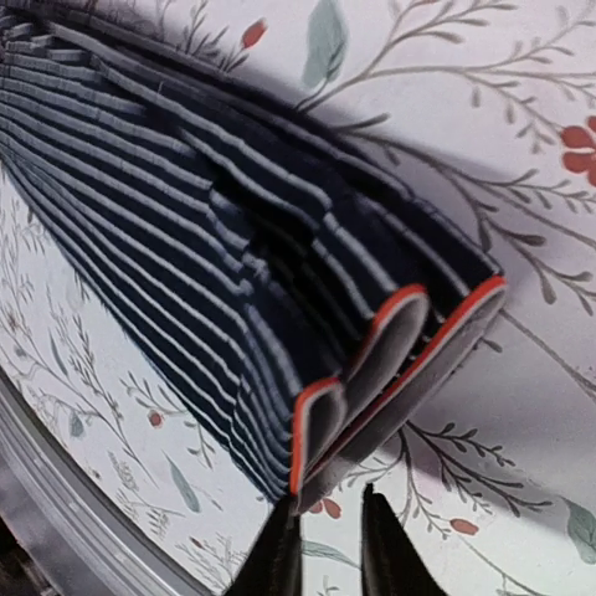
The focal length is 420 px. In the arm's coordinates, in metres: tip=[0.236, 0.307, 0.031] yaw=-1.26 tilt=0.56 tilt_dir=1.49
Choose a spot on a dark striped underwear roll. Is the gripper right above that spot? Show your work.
Dark striped underwear roll: pixel (302, 297)
Where the gripper would land: (371, 464)
Offset right in the image ≈ -0.002 m
Offset up in the image ≈ 0.054 m
Image right, in the arm's axes = (cos(yaw), sin(yaw)) = (cos(-1.26), sin(-1.26)) = (0.306, -0.952)
Image up, in the arm's axes = (-sin(yaw), cos(yaw)) = (0.952, 0.306)
Move = offset right × image right + offset up × image up = -0.002 × (0.306, -0.952) + 0.054 × (0.952, 0.306) = (0.051, 0.018) m
Target = tip + move = (0.236, 0.307) + (0.051, 0.018) = (0.287, 0.325) m
Length of the move = √(0.051² + 0.018²) = 0.054 m
Lined up (within 0.02 m)? 0.054 ≥ 0.02, so no
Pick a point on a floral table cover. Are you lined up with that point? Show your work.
Floral table cover: pixel (555, 123)
Where the gripper would land: (371, 464)
Offset right in the image ≈ 0.041 m
Offset up in the image ≈ 0.089 m
Image right, in the arm's axes = (cos(yaw), sin(yaw)) = (cos(-1.26), sin(-1.26)) = (0.306, -0.952)
Image up, in the arm's axes = (-sin(yaw), cos(yaw)) = (0.952, 0.306)
Move = offset right × image right + offset up × image up = 0.041 × (0.306, -0.952) + 0.089 × (0.952, 0.306) = (0.097, -0.012) m
Target = tip + move = (0.236, 0.307) + (0.097, -0.012) = (0.333, 0.295) m
Length of the move = √(0.097² + (-0.012)²) = 0.098 m
Lined up (within 0.02 m)? 0.098 ≥ 0.02, so no
